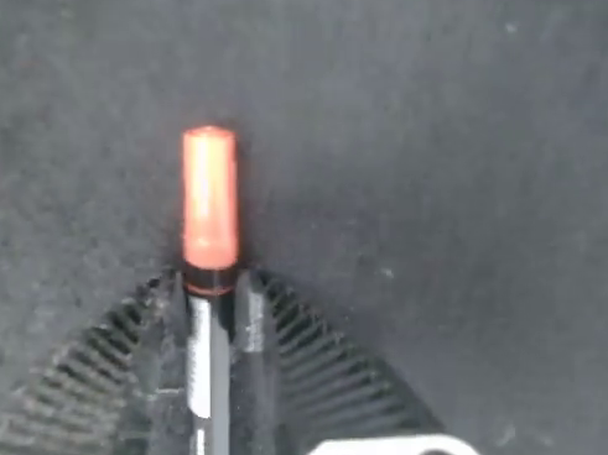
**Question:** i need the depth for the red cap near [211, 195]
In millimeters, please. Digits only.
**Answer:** 103

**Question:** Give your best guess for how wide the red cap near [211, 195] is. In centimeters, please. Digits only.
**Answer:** 1.0

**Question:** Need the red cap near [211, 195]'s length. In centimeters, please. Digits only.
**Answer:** 2.7

